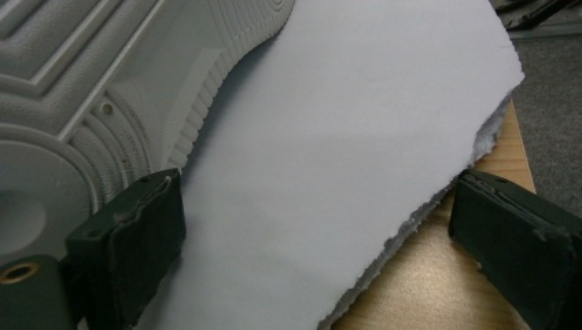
Point (242, 239) lies at roughly 9.0cm from the camera.
Measured from the camera, point (497, 312) is 8.3cm away.
Compared with point (166, 83), point (537, 189) is farther from the lens by 62.5cm.
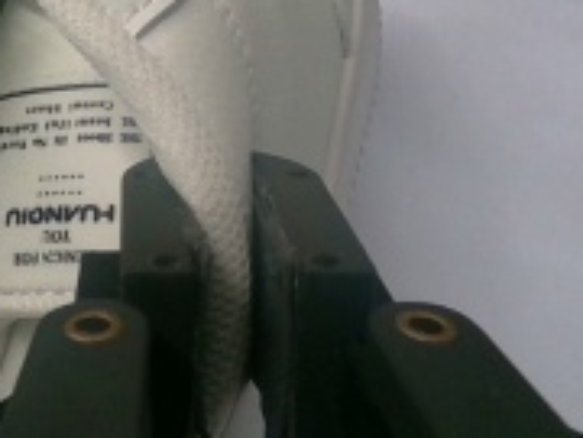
Point (212, 170) lies at roughly 9.5cm from the camera.
Measured from the camera, point (493, 202) is 24.8cm away.
Compared with point (244, 202), point (510, 141) is farther from the lens by 15.5cm.
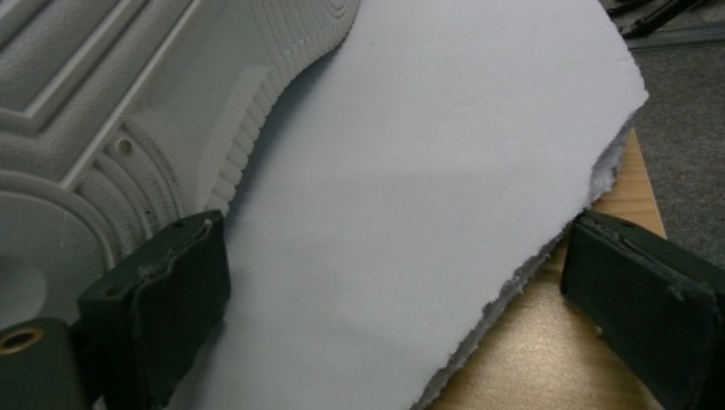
Point (64, 86) lies at roughly 6.5cm from the camera.
Measured from the camera, point (21, 142) is 6.0cm away.
Compared with point (436, 291), point (296, 48) is farther from the lens by 4.3cm.
